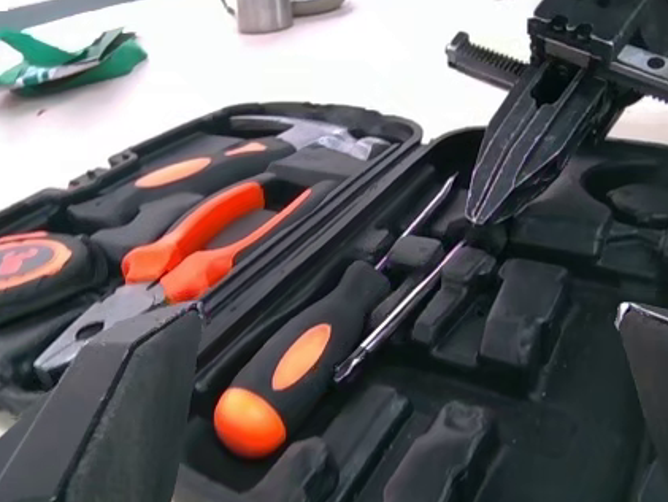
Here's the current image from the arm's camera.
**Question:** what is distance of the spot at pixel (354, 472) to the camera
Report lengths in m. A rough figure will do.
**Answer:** 0.16 meters

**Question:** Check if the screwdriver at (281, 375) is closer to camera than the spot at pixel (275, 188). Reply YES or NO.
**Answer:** YES

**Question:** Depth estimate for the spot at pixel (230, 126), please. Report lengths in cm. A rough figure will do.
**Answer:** 38 centimeters

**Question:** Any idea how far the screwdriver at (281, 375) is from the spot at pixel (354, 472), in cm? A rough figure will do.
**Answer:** 4 centimeters

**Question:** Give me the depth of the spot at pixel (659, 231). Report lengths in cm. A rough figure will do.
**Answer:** 25 centimeters

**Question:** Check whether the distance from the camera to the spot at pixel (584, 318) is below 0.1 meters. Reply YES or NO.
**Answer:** NO

